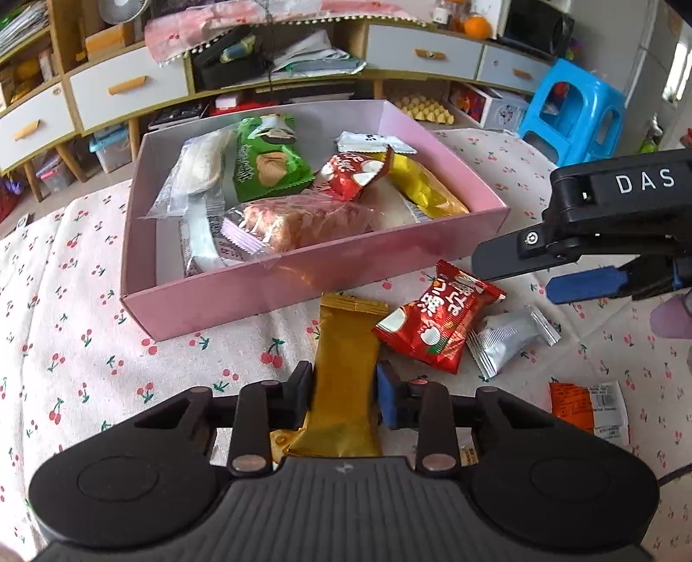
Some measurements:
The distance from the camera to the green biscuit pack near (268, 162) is 0.212 metres.
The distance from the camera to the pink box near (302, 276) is 0.172 metres.
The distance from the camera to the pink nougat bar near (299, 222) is 0.167 metres.
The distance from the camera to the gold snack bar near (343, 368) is 0.146 metres.
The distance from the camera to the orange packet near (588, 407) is 0.150 metres.
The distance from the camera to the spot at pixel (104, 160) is 0.781 metres.
